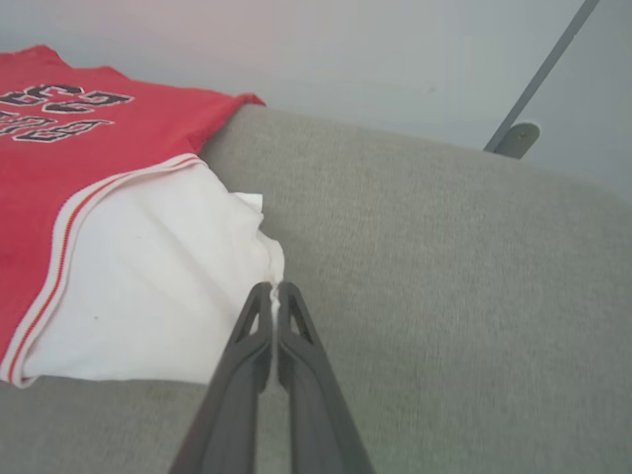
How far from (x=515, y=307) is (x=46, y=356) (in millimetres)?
279

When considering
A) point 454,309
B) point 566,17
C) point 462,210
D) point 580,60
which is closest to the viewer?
point 454,309

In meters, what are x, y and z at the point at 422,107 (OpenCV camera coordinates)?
(0.140, -0.172, 0.466)

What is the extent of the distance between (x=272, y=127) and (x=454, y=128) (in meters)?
0.288

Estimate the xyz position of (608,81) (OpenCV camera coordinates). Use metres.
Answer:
(0.365, -0.195, 0.451)

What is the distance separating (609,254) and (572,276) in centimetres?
5.0

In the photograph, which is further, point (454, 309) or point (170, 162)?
point (454, 309)

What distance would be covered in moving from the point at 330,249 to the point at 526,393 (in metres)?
0.149

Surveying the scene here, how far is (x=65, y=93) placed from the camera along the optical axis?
277mm

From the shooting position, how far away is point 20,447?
0.163 m

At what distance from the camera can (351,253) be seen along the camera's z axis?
24.8 centimetres

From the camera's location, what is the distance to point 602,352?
0.814 feet

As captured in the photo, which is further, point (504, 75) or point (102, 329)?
point (504, 75)

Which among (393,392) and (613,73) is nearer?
(393,392)

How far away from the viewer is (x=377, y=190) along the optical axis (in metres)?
0.286

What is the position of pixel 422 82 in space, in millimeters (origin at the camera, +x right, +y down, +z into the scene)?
(132, -193, 436)

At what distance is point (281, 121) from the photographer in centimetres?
32.8

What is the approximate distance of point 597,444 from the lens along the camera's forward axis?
0.709 feet

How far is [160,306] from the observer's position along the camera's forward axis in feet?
0.443

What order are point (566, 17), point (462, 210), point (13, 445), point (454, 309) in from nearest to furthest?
1. point (13, 445)
2. point (454, 309)
3. point (462, 210)
4. point (566, 17)

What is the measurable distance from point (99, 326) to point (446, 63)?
1.459 feet

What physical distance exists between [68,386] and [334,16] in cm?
43.1

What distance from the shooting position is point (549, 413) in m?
0.219
